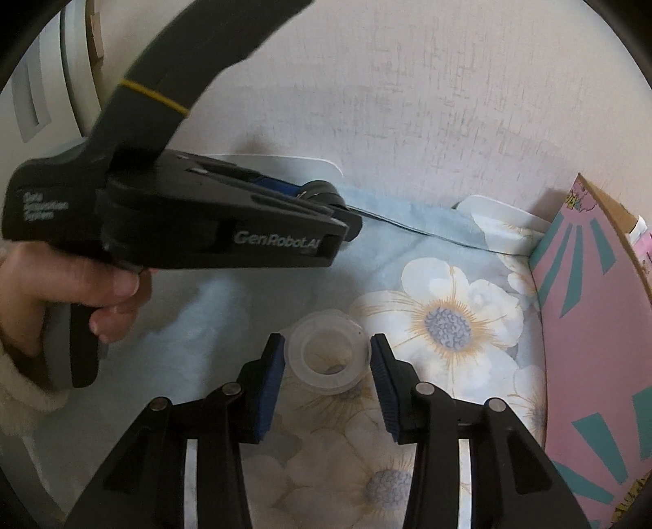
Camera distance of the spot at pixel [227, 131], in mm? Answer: Approximately 200 millimeters
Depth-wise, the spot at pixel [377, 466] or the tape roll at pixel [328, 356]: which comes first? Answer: The spot at pixel [377, 466]
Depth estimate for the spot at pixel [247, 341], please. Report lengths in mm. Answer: Approximately 152 millimeters
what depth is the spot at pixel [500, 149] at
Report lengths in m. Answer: Approximately 0.148 meters
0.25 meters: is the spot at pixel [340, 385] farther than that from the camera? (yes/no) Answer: No
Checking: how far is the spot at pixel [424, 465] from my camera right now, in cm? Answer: Approximately 4.7 centimeters
